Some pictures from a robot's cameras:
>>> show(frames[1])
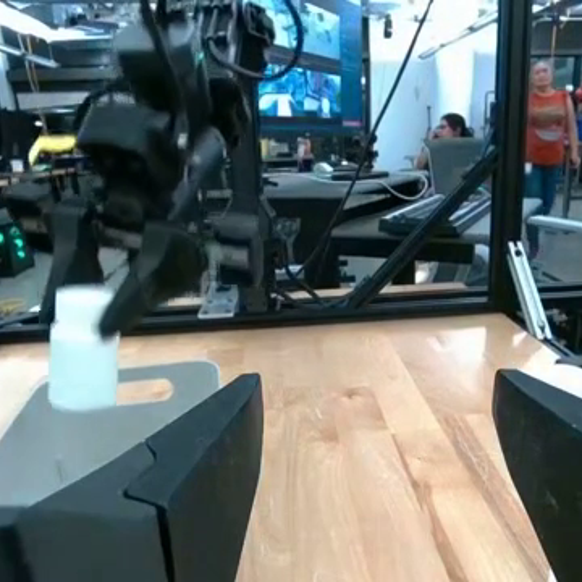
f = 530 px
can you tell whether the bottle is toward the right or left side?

left

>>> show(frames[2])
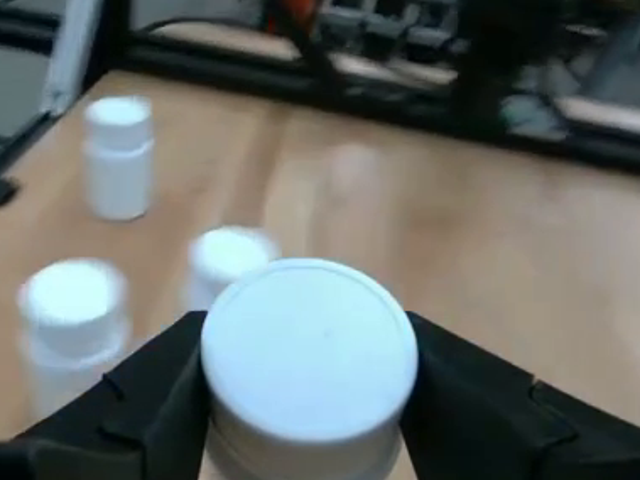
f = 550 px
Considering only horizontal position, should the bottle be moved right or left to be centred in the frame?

right

